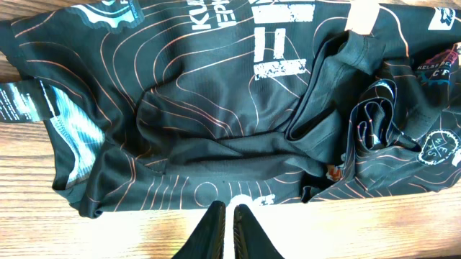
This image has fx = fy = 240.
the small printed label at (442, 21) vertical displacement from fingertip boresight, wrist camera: 6.9 centimetres up.
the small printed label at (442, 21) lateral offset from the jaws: 17.9 centimetres right.
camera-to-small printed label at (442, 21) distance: 19.6 centimetres.
